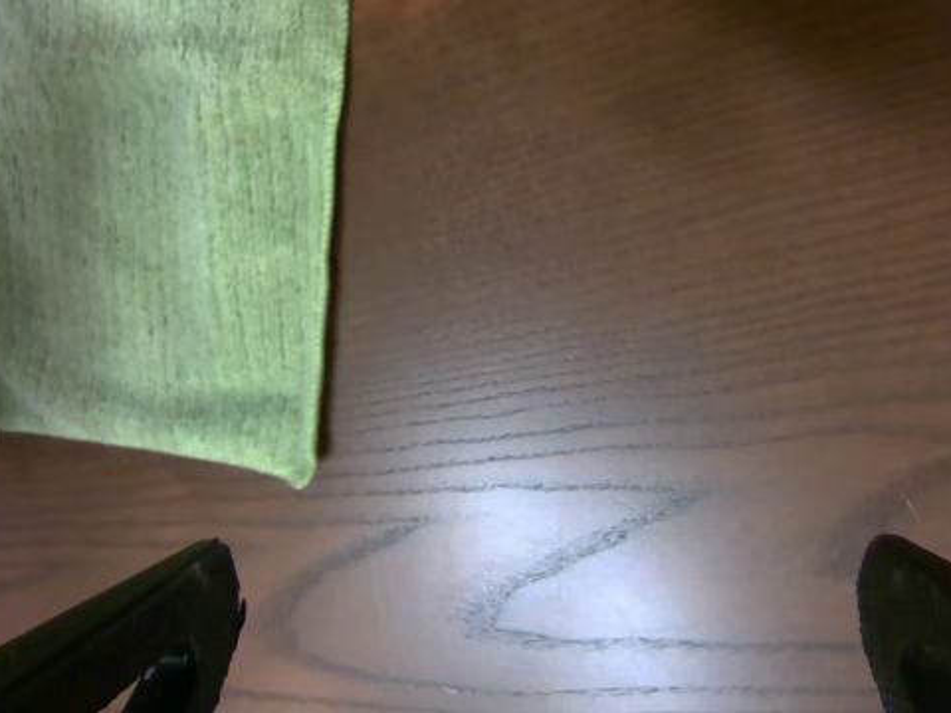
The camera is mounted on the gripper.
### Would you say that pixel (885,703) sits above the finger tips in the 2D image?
No.

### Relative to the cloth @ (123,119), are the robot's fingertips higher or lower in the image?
Lower.

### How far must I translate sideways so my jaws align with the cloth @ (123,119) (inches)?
Left: 6.3 inches.

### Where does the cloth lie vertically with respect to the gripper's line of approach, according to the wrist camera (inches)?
Up: 2.0 inches.

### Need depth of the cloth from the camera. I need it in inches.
About 9.5 inches.

